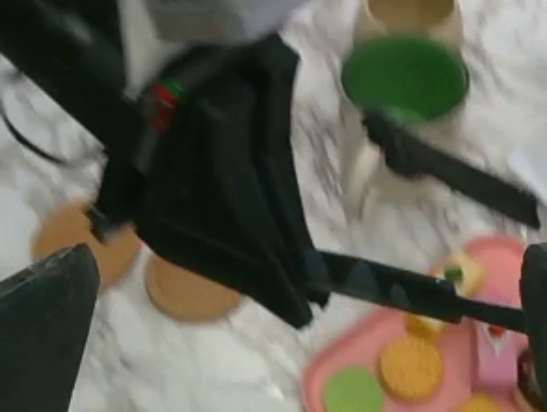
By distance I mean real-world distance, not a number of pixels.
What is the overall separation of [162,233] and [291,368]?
27.1 centimetres

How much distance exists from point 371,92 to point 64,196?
28.4cm

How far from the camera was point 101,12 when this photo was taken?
292 millimetres

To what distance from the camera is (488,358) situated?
51.3 cm

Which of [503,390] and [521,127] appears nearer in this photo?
[503,390]

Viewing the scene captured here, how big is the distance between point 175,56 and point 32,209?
0.436 meters

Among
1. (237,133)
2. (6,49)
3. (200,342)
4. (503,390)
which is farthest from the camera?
(200,342)

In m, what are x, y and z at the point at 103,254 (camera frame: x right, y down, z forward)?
(-0.139, 0.039, 0.618)

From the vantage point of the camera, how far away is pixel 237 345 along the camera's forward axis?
0.572m

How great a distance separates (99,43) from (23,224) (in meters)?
0.394

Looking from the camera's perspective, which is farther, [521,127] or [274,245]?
[521,127]

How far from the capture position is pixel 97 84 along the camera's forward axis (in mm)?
288

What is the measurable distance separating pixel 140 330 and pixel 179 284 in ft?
0.152

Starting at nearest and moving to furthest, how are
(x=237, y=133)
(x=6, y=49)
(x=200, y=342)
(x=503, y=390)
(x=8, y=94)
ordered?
(x=237, y=133), (x=6, y=49), (x=503, y=390), (x=200, y=342), (x=8, y=94)

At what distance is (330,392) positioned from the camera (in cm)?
53.7

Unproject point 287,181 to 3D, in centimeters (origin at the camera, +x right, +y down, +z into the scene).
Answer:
(0.6, -1.0, 30.8)

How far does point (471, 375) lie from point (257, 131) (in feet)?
1.070

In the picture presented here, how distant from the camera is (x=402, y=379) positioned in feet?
1.748

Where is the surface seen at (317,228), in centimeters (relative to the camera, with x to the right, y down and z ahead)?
(3.8, 1.9, 62.2)

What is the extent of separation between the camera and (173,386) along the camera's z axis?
0.559m

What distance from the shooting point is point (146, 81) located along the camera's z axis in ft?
0.836

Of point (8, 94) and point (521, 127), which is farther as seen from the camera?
point (8, 94)

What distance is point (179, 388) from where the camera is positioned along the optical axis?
558mm
